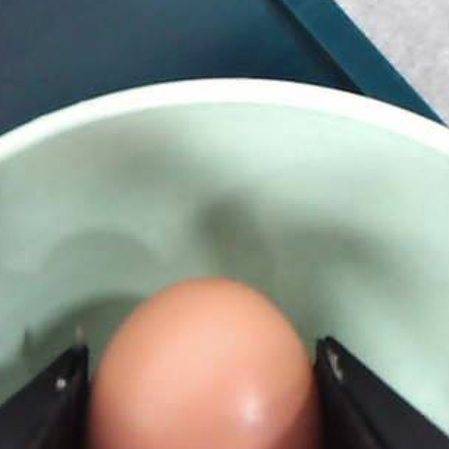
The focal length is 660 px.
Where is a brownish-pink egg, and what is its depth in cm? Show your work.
Pixel: (204, 432)
Opposite edges: (87, 416), (320, 416)
Apparent size = 320 - 87 = 233 px
True size ≈ 3.7 cm
Depth = focal length × true size / apparent size = 660 × 3.7 / 233 = 10.5 cm
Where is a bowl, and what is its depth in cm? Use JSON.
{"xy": [424, 294], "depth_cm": 12.0}
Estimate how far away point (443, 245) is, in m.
0.11
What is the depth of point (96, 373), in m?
0.11
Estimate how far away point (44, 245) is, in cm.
11.5
